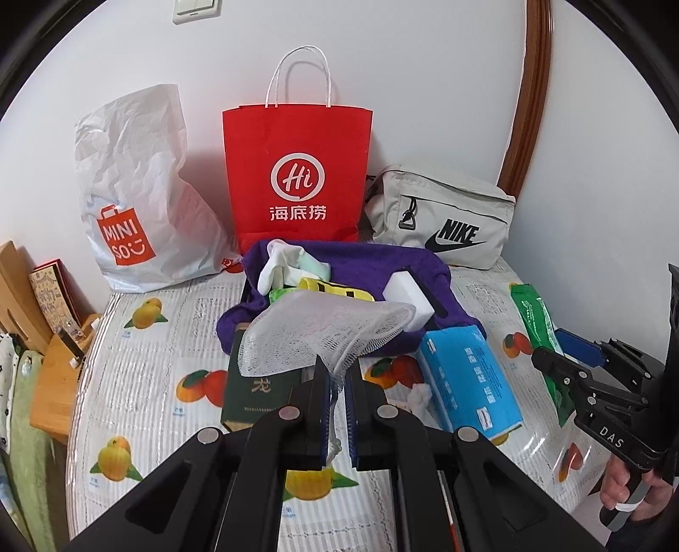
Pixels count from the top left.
Which one is closer to the lens, the blue tissue pack at <467, 382> or the white sponge block at <403, 292>, in this image? The blue tissue pack
Need depth of pixel <333, 260> from the camera. 0.476 m
depth check: the table at <140, 369> beyond the purple cloth-lined tray at <374, 263>? No
How far is the table at <140, 369> away from the purple cloth-lined tray at <374, 263>? 0.434 m
Camera distance of the white sock at <276, 263>? 0.354 m
How far away from the viewer does pixel <312, 444> sit? 0.068 m
What distance separates pixel <347, 218> from the camera? 0.449 m
How far is pixel <388, 267> beyond pixel <304, 443> as seen from the camera? 0.414 m
